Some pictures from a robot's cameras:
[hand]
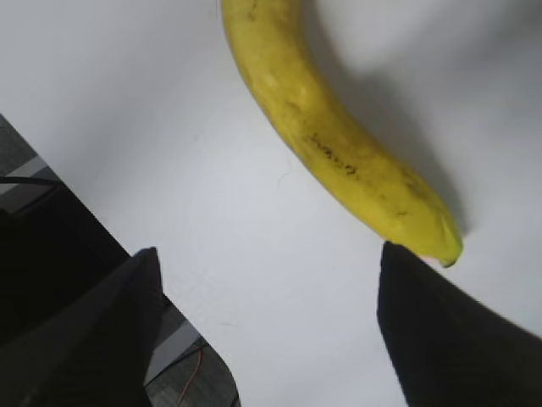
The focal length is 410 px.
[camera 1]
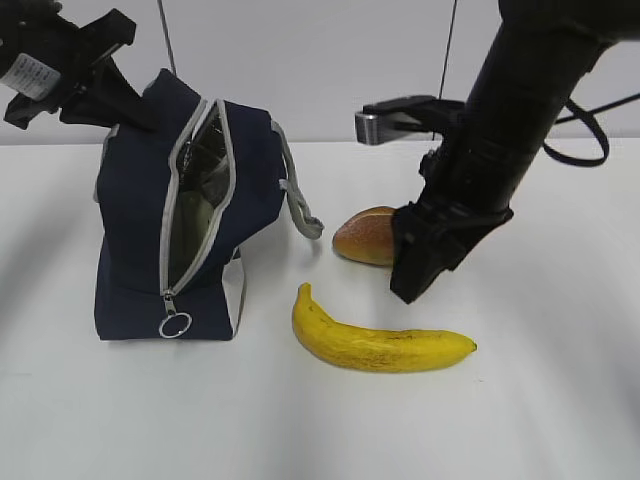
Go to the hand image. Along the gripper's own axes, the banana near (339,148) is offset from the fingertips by 3 cm right, 1 cm up and 8 cm forward.
